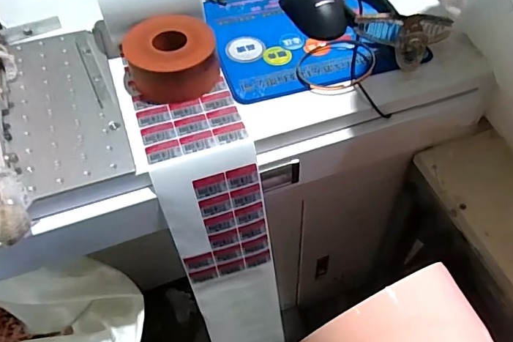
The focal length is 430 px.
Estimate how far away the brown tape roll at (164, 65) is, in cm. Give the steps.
Endpoints: (124, 58), (219, 58)
Real span: about 10.7 cm
Span in the image = 219 - 124 = 95 px
Depth = focal length * real span / span in the image = 430 * 10.7 / 95 = 48.4 cm
